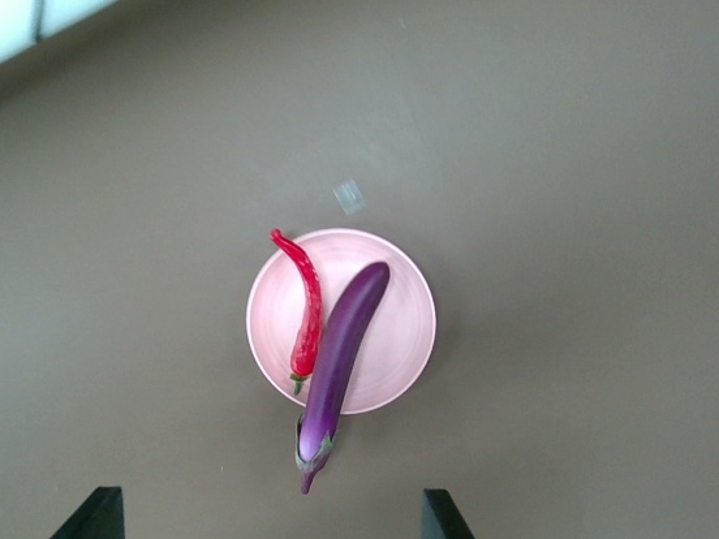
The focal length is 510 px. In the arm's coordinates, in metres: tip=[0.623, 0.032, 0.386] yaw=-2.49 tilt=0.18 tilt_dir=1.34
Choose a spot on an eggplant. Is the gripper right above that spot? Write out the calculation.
Eggplant: pixel (358, 302)
Spot straight below the gripper: (345, 299)
Offset right in the picture ≈ 0.014 m
Offset up in the picture ≈ -0.003 m
Picture right, in the arm's axes = (cos(yaw), sin(yaw)) = (cos(-2.49), sin(-2.49)) = (-0.795, -0.606)
Picture up, in the arm's axes = (-sin(yaw), cos(yaw)) = (0.606, -0.795)
Move = offset right · picture right + offset up · picture up = 0.014 · (-0.795, -0.606) + (-0.003) · (0.606, -0.795) = (-0.013, -0.006) m
Target = tip + move = (0.623, 0.032) + (-0.013, -0.006) = (0.610, 0.026) m
Distance to move = √((-0.013)² + (-0.006)²) = 0.014 m
Lined up (within 0.02 m)? 0.014 < 0.02, so yes
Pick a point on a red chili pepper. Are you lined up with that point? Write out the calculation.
Red chili pepper: pixel (306, 348)
Spot straight below the gripper: (345, 299)
Offset right in the picture ≈ -0.042 m
Offset up in the picture ≈ -0.055 m
Picture right, in the arm's axes = (cos(yaw), sin(yaw)) = (cos(-2.49), sin(-2.49)) = (-0.795, -0.606)
Picture up, in the arm's axes = (-sin(yaw), cos(yaw)) = (0.606, -0.795)
Move = offset right · picture right + offset up · picture up = -0.042 · (-0.795, -0.606) + (-0.055) · (0.606, -0.795) = (0.000, 0.069) m
Target = tip + move = (0.623, 0.032) + (0.000, 0.069) = (0.623, 0.101) m
Distance to move = √(0.000² + 0.069²) = 0.069 m
Lined up (within 0.02 m)? 0.069 ≥ 0.02, so no
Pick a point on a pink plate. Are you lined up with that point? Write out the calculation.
Pink plate: pixel (396, 348)
Spot straight below the gripper: (345, 299)
Offset right in the picture ≈ 0.053 m
Offset up in the picture ≈ -0.056 m
Picture right, in the arm's axes = (cos(yaw), sin(yaw)) = (cos(-2.49), sin(-2.49)) = (-0.795, -0.606)
Picture up, in the arm's axes = (-sin(yaw), cos(yaw)) = (0.606, -0.795)
Move = offset right · picture right + offset up · picture up = 0.053 · (-0.795, -0.606) + (-0.056) · (0.606, -0.795) = (-0.076, 0.012) m
Target = tip + move = (0.623, 0.032) + (-0.076, 0.012) = (0.547, 0.044) m
Distance to move = √((-0.076)² + 0.012²) = 0.077 m
Lined up (within 0.02 m)? 0.077 ≥ 0.02, so no
